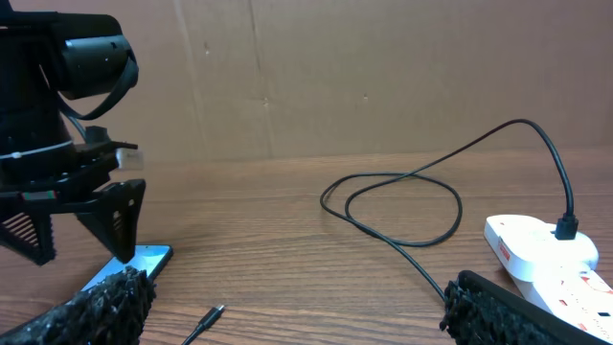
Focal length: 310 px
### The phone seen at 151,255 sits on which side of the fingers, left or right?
Left.

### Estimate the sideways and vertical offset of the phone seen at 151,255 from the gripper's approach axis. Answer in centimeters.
Left: 19.2 cm, down: 18.6 cm.

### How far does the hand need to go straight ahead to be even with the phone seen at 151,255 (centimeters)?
Around 23.6 cm.

